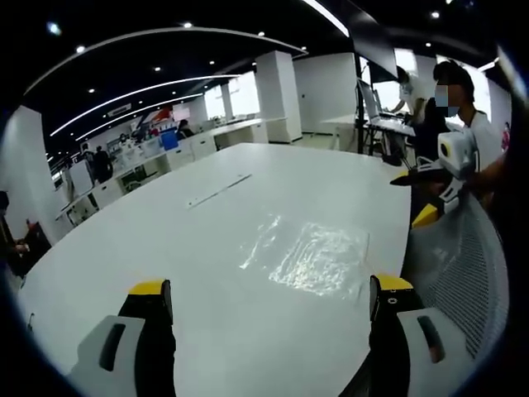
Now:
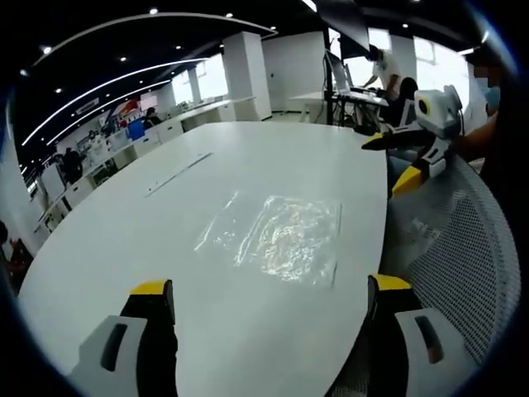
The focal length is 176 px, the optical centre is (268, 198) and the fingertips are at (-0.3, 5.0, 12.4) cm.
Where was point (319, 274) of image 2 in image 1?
[346, 293]
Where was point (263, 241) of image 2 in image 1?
[300, 263]
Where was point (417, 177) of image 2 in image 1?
[434, 213]
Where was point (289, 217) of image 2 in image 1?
[324, 242]
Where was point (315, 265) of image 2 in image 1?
[344, 285]
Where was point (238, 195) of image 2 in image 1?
[278, 219]
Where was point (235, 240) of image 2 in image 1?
[274, 259]
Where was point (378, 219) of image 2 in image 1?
[400, 248]
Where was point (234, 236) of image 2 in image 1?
[272, 256]
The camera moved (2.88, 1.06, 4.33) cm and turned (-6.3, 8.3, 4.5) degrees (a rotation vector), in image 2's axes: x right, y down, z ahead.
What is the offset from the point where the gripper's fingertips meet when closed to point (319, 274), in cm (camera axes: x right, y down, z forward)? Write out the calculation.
Same point in image 1: (346, 293)
Lens distortion: too large to triangulate
Estimated depth ≈ 21.0 cm
Right of the camera ≈ 6.6 cm
Down from the camera ≈ 10.0 cm
Offset = (right, down, depth) − fingertips = (6.6, 10.0, 21.0) − (-0.3, 5.0, 12.4) = (6.9, 5.0, 8.6) cm
Would closing now pinch that exact spot? no
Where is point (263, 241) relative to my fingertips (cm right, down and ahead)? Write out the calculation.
Same point in image 1: (300, 263)
Lens distortion: too large to triangulate
Estimated depth ≈ 26.8 cm
Right of the camera ≈ -0.9 cm
Down from the camera ≈ 6.7 cm
Offset = (right, down, depth) − fingertips = (-0.9, 6.7, 26.8) − (-0.3, 5.0, 12.4) = (-0.6, 1.7, 14.4) cm
Would closing now pinch that exact spot? no
